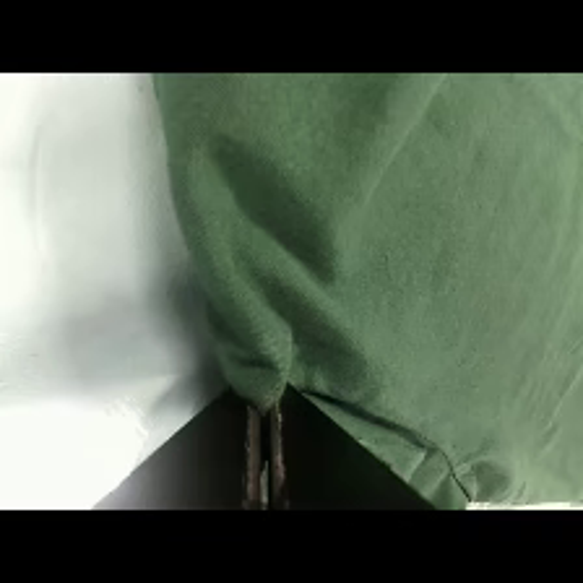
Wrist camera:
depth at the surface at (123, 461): 6.4 in
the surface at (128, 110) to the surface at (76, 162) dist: 0.6 in
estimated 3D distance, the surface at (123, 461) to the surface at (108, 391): 0.9 in
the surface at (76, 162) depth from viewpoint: 5.0 in
